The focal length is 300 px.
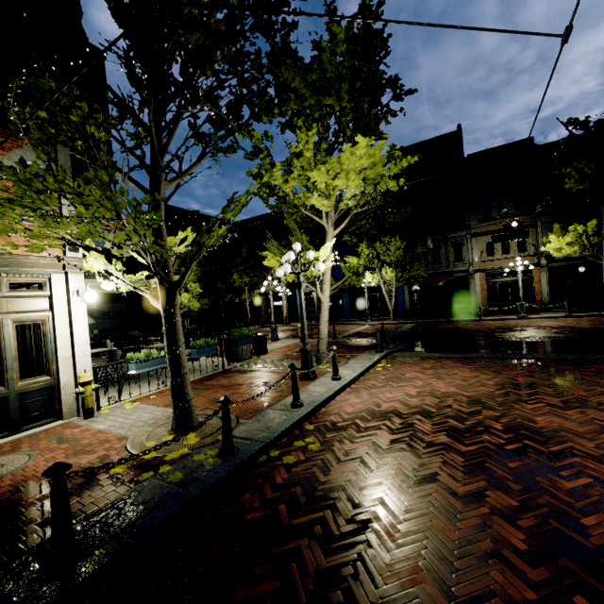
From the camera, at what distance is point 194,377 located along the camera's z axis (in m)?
9.50

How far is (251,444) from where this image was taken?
181 inches

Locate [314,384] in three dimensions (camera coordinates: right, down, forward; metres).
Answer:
(0.32, 2.07, 7.58)

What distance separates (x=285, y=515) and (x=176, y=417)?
288cm

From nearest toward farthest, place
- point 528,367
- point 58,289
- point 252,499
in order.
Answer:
point 252,499
point 58,289
point 528,367

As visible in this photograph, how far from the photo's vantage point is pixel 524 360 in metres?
8.65

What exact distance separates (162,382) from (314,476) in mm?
6054

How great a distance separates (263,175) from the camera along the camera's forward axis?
7.83m

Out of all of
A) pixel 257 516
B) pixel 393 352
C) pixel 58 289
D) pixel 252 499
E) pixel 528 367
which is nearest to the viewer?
pixel 257 516

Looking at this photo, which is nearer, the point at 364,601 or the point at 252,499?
the point at 364,601

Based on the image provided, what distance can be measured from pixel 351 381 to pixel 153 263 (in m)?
5.44

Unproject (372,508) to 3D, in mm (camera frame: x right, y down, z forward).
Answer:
(747, 2190, 3207)

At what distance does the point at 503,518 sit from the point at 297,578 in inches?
80.1

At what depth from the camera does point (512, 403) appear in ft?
18.6

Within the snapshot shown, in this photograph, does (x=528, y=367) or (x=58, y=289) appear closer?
(x=58, y=289)

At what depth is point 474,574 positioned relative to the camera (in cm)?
237

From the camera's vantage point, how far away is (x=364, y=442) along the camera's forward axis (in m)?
4.67

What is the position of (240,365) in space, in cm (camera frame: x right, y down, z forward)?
(-222, 229, 1085)

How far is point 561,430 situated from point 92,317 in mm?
11272

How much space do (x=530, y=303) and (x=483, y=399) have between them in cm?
2017

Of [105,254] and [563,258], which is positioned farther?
[563,258]

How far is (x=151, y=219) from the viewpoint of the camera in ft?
13.6

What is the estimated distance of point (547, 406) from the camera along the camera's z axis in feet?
17.7
